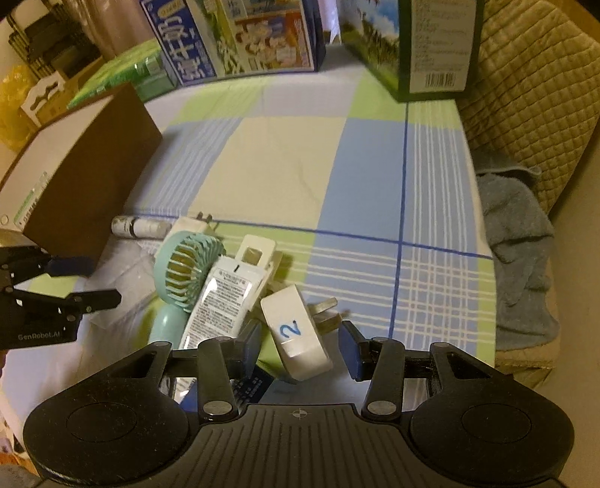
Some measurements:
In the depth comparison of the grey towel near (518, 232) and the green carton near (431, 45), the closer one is the green carton.
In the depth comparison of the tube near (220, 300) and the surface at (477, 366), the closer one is the surface at (477, 366).
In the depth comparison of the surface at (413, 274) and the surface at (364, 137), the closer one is the surface at (413, 274).
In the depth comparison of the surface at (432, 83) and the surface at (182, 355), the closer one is the surface at (182, 355).
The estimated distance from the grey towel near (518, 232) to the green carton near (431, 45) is 38 centimetres.
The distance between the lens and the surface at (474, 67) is 27 centimetres.
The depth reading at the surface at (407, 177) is 27 centimetres.
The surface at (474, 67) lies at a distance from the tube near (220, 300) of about 43 centimetres.
